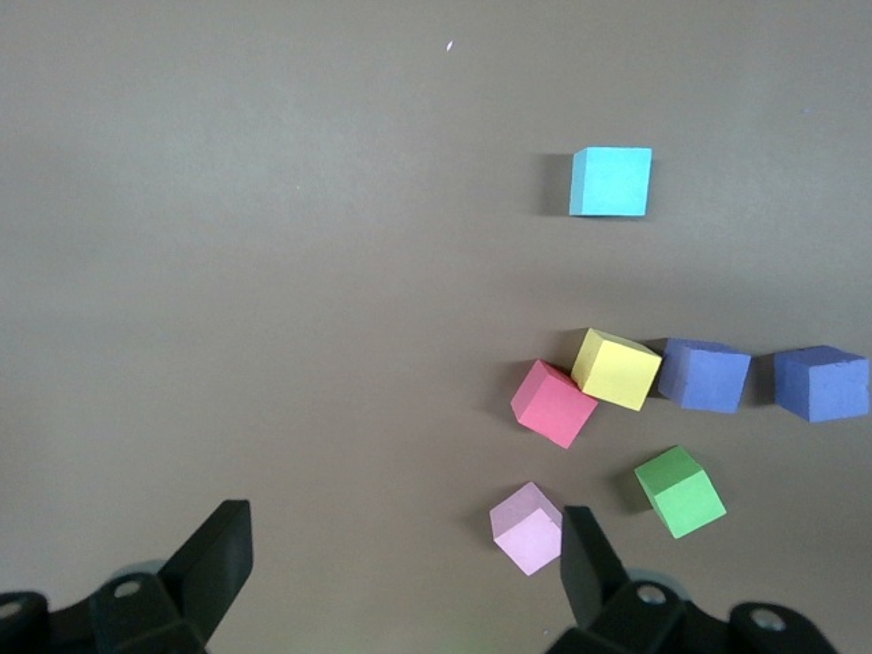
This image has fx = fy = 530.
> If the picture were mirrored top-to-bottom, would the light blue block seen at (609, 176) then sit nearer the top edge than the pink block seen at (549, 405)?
no
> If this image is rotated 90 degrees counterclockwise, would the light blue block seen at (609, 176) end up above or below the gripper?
above
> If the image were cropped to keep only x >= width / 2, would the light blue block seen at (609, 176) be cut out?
no
